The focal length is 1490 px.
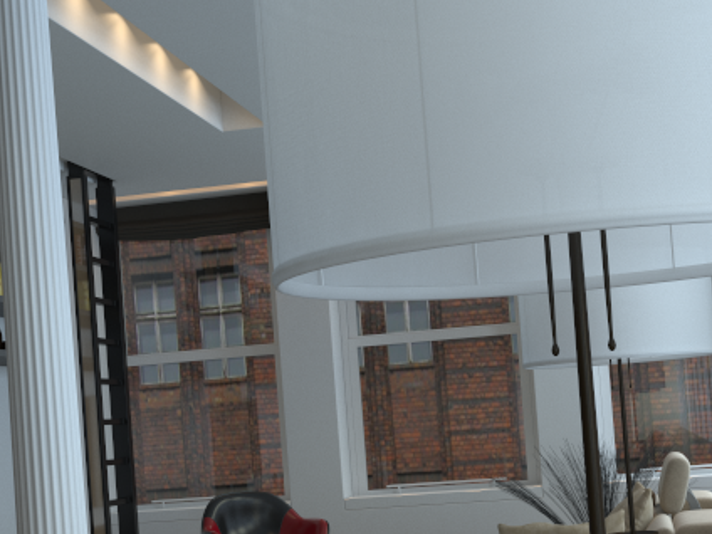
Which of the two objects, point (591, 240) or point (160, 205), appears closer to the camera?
point (591, 240)

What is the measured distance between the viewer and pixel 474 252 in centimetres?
206

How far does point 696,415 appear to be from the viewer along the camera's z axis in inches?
416

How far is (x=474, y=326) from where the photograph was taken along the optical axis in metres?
11.0

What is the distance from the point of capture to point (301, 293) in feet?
6.00

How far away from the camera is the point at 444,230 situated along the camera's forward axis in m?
1.41

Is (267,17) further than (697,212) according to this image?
Yes

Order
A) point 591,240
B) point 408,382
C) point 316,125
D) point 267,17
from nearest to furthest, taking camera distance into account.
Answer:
point 316,125 → point 267,17 → point 591,240 → point 408,382

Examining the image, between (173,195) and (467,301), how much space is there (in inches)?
91.1

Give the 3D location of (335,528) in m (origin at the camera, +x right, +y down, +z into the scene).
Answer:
(-0.15, 1.89, 10.65)

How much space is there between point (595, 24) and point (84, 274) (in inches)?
336

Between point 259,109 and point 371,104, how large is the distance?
7.00 m

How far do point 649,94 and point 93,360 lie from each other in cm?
849

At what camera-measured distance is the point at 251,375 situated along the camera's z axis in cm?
1121

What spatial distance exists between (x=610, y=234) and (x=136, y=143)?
286 inches

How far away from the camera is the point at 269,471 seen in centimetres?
1112

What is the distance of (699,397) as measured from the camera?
34.7ft

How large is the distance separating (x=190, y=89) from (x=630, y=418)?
4.24 meters

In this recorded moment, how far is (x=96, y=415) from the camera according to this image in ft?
31.4

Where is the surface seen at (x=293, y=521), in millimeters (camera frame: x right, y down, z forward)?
(-400, 1616, 9369)

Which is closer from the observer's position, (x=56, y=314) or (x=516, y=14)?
(x=516, y=14)

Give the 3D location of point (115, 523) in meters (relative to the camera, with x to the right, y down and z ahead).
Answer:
(-1.80, 1.91, 10.96)

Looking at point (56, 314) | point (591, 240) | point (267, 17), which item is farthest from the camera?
point (56, 314)
